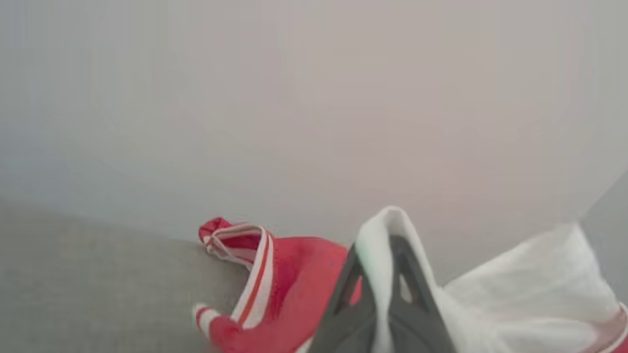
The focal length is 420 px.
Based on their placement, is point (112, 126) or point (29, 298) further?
point (112, 126)

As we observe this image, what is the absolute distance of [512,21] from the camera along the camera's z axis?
0.411m

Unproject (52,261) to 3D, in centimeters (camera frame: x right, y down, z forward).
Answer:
(-14.0, 4.7, 24.8)

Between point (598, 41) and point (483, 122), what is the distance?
0.510 ft

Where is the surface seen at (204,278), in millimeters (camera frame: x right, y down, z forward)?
(-70, 67, 285)

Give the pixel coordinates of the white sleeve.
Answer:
[532, 310]

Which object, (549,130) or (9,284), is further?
(549,130)

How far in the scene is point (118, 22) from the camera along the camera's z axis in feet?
1.257

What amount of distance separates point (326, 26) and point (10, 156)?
310mm

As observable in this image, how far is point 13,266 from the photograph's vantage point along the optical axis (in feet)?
0.770

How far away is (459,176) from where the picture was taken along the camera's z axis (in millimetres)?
505

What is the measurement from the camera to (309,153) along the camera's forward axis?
18.27 inches

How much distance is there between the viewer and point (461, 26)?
0.411 metres

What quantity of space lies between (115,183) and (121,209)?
3.0 cm

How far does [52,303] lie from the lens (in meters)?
0.224

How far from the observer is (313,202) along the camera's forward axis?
49.5 centimetres
